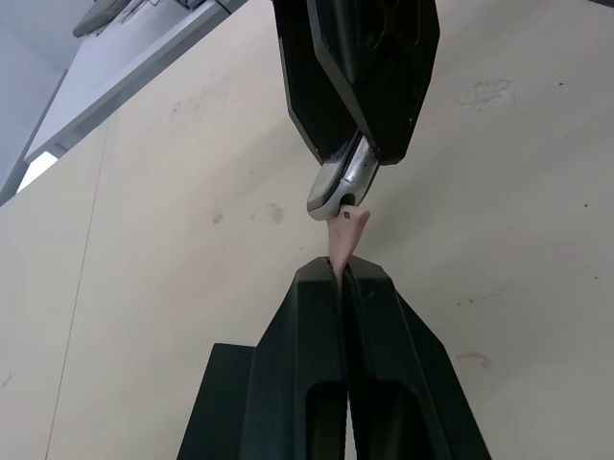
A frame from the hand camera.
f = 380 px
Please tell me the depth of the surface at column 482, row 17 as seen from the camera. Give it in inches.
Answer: In this image, the depth of the surface at column 482, row 17 is roughly 9.4 in.
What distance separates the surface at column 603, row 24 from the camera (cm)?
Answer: Measured from the camera, the surface at column 603, row 24 is 18.7 cm away.
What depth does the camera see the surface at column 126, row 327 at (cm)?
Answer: In camera coordinates, the surface at column 126, row 327 has a depth of 25.9 cm.
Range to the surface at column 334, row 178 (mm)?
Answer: From the lens, the surface at column 334, row 178 is about 100 mm away.
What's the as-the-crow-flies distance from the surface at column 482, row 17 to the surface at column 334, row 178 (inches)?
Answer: The actual distance between the surface at column 482, row 17 and the surface at column 334, row 178 is close to 8.4 in.
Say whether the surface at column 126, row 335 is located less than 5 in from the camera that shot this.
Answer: No.
